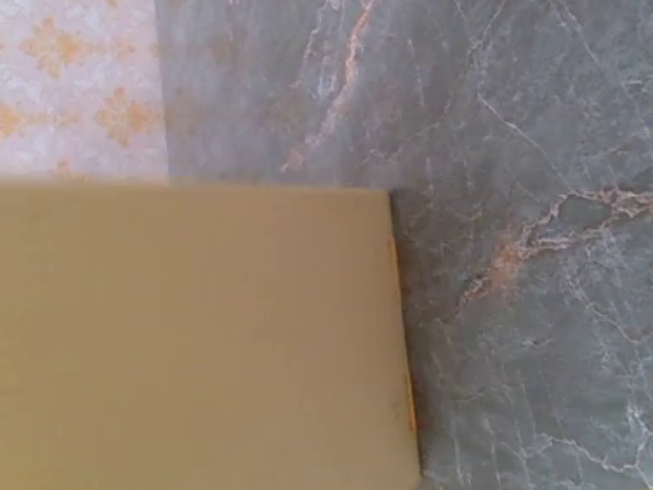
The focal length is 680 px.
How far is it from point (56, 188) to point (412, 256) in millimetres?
116

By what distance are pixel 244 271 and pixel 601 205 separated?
9.0cm

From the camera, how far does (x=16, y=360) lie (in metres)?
0.14

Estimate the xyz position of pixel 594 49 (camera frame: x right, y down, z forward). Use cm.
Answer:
(5.6, -4.1, 13.9)

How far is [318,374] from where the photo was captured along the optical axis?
19.7 centimetres

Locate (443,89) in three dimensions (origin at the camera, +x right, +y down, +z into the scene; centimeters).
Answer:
(3.4, -4.5, 19.5)

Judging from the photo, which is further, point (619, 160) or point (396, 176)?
point (396, 176)

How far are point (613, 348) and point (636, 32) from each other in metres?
0.06

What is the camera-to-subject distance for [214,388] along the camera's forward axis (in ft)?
0.55

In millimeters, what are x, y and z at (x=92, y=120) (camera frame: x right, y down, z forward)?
(-238, -127, 713)

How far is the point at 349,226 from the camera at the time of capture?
0.21 meters

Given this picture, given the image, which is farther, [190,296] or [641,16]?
[190,296]

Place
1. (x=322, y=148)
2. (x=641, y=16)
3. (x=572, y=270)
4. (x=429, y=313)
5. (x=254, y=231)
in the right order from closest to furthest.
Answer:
(x=641, y=16), (x=572, y=270), (x=254, y=231), (x=429, y=313), (x=322, y=148)

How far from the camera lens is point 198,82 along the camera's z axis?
502 mm

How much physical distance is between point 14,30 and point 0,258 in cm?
63.3

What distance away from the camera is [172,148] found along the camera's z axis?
63.6 cm

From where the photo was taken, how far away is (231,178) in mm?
441

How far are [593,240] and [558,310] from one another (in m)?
0.02

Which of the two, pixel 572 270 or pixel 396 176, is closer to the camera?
pixel 572 270

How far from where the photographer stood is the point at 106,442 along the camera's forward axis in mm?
147

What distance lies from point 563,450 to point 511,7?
108 millimetres

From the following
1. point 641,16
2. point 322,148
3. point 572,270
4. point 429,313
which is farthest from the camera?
point 322,148

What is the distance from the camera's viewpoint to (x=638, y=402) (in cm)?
13.6
